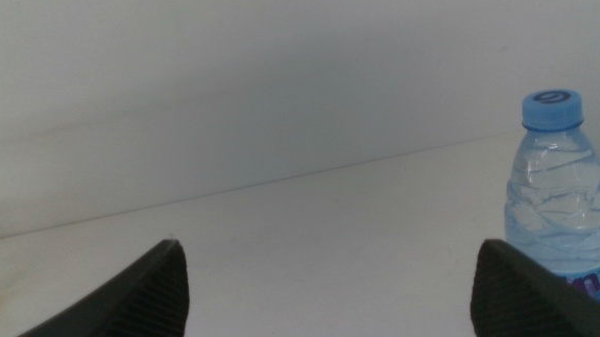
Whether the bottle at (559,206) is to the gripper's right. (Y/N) Y
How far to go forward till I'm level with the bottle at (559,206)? ~150 mm
